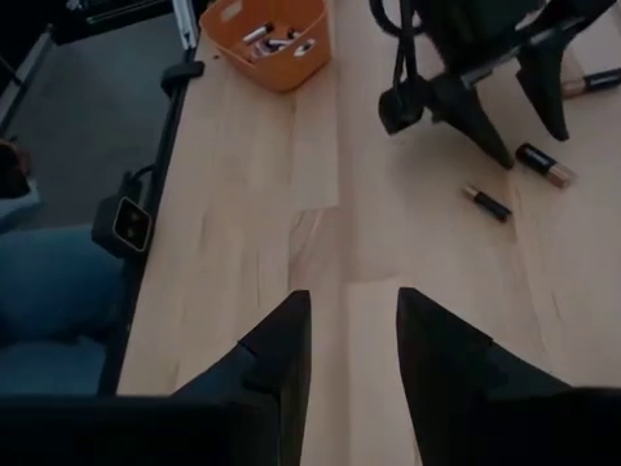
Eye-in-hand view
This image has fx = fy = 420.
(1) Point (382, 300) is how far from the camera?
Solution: It's about 33.0 centimetres away.
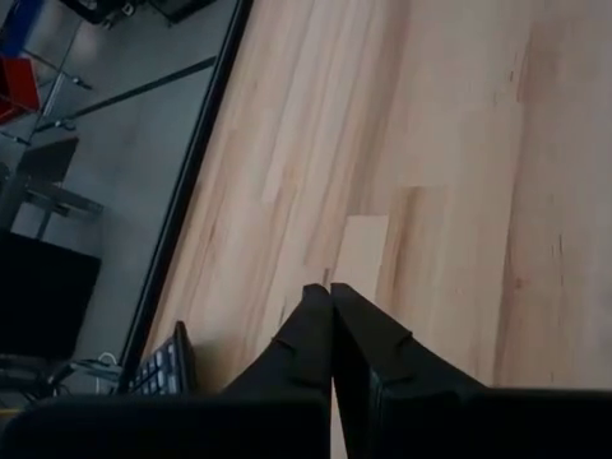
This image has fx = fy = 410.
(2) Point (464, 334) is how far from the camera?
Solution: It's about 28.7 centimetres away.
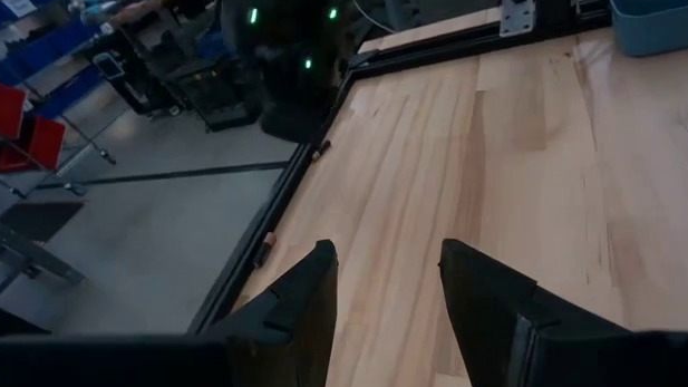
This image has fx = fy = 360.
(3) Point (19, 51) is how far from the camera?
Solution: It's about 417.6 centimetres away.
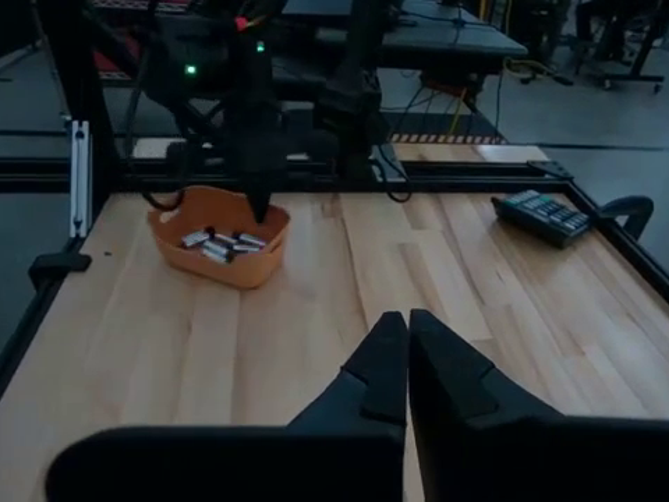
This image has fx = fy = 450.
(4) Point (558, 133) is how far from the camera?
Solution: It's about 313.0 centimetres away.
